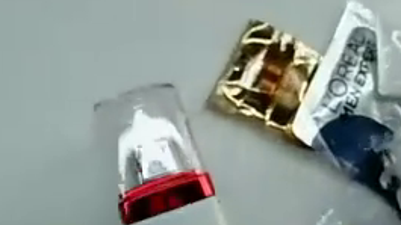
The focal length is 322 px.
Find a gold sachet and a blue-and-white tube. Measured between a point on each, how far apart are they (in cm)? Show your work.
Gold sachet: pixel (267, 79), depth ≈ 16.6 cm
Blue-and-white tube: pixel (342, 77), depth ≈ 16.8 cm
Offset across the image ≈ 4.8 cm
Depth offset = 16.8 - 16.6 = 0.2 cm
Straight-line distance = √(offset across the image² + depth offset²) = √(4.8² + 0.2²) = 4.8 cm
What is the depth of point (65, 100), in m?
0.161
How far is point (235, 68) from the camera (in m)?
0.168
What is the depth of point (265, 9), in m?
0.185
